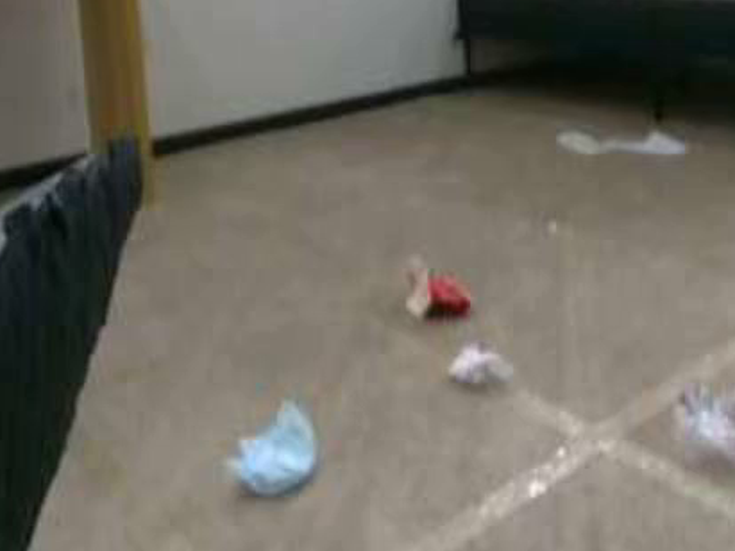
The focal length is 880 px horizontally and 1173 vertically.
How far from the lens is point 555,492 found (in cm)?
111.8

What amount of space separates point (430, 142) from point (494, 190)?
57.6 cm

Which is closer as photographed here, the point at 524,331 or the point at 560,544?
the point at 560,544

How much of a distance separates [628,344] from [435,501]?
1.662 feet

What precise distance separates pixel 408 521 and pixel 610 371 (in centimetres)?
45.1

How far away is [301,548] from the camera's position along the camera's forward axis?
107.0 centimetres

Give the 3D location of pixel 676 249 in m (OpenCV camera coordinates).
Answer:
(0.665, -0.042, 1.826)

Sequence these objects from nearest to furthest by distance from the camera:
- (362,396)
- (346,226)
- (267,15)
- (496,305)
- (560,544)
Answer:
(560,544) < (362,396) < (496,305) < (346,226) < (267,15)

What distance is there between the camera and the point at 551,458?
1.18 metres

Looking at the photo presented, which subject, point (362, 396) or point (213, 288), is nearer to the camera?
point (362, 396)

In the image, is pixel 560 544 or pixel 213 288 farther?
pixel 213 288

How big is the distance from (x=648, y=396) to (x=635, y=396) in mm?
18

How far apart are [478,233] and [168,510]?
1.04m

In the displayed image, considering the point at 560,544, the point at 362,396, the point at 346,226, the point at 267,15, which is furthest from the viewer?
the point at 267,15

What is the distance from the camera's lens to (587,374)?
1.37 m

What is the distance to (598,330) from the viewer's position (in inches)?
59.56

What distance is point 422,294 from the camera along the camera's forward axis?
64.54 inches

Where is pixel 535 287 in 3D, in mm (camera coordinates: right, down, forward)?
(337, 16, 1715)

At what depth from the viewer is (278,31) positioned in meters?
3.09

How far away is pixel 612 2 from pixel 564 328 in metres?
1.72

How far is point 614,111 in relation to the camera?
3.04 m

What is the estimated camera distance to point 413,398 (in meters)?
1.37

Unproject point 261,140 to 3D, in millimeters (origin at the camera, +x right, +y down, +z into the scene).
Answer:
(-350, -350, 3000)
